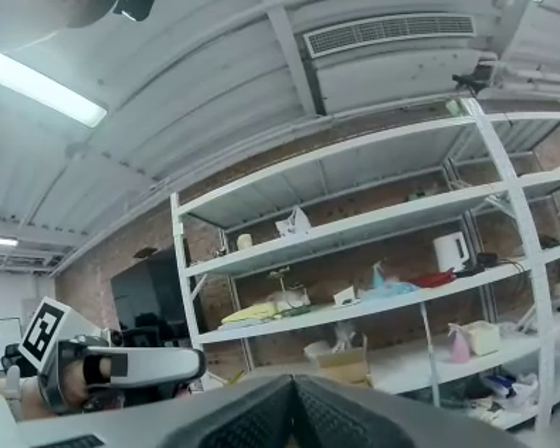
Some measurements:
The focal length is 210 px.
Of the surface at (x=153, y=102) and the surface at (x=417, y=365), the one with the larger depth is the surface at (x=153, y=102).
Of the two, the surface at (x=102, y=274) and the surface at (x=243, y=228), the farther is the surface at (x=102, y=274).
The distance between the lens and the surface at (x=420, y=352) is 1.00 m.
